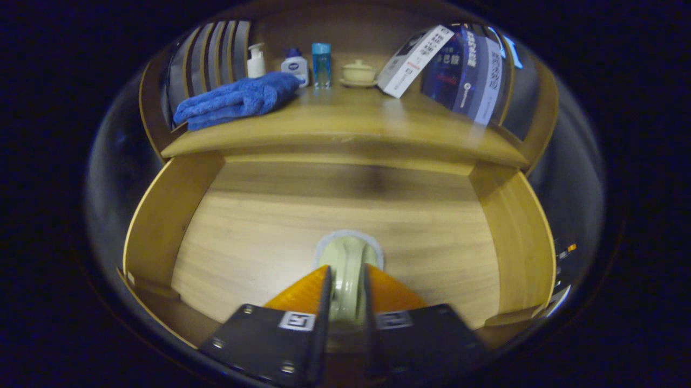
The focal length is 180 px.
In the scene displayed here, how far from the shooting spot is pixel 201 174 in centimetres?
22.8

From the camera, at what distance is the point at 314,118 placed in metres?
0.168

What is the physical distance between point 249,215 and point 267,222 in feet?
0.110

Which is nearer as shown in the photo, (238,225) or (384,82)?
(238,225)

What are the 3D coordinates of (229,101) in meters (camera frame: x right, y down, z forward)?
(-0.145, -0.138, 0.141)

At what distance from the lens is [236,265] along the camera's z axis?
0.580 ft

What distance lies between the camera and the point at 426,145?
149 millimetres

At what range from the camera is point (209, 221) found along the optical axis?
21.3cm

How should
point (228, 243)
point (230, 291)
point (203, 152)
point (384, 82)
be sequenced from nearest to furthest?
point (230, 291) < point (228, 243) < point (203, 152) < point (384, 82)

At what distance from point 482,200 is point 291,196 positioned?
31.5 cm

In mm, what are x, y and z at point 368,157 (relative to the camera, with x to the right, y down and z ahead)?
(31, -83, 285)

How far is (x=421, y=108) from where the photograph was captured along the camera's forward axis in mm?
231

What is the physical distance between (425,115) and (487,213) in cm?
20.3

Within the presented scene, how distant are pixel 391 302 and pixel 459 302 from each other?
0.148 m

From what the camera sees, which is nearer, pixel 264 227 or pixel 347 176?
pixel 264 227

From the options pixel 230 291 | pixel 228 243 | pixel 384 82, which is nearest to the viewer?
pixel 230 291

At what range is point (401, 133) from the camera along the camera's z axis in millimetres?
153

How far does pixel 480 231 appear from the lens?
0.715ft

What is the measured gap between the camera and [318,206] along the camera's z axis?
0.801 ft

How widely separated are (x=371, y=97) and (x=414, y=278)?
0.313m

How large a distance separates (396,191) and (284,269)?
203 mm

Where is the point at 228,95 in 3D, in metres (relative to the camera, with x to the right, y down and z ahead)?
(-0.145, -0.146, 0.135)

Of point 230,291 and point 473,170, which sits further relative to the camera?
point 473,170
